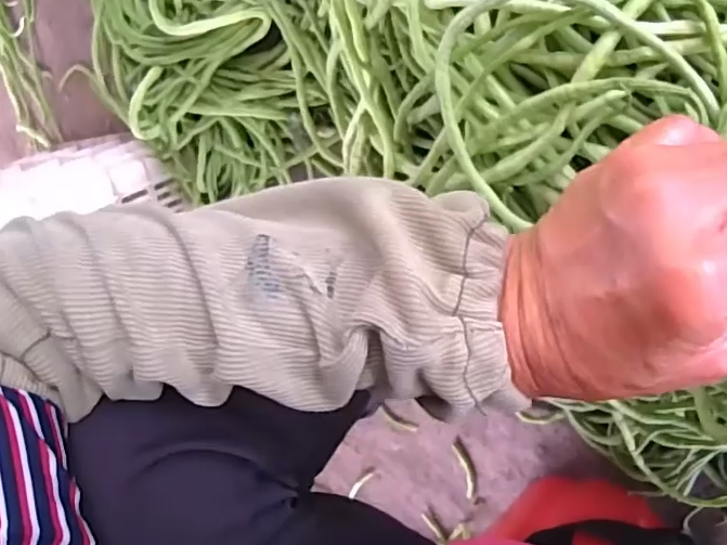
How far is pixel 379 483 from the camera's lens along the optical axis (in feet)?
2.614

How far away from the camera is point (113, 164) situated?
2.195 ft

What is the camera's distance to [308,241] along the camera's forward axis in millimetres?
223

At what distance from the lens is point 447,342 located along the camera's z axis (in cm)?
18.7

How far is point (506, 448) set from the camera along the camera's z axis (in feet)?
2.105

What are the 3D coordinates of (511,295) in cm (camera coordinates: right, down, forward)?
(4.4, 0.7, 19.8)

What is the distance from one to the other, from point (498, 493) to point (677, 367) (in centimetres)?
55.1

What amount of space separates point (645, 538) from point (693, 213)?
0.434m

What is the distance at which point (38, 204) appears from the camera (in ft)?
1.917

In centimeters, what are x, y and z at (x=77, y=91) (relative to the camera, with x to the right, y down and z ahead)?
(-42.1, -24.2, 86.7)

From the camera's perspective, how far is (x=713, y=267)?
0.142 meters

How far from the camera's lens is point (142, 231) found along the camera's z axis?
0.738 feet

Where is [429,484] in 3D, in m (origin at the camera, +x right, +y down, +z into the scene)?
(0.068, 0.243, 0.739)

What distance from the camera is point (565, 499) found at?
57.3 centimetres
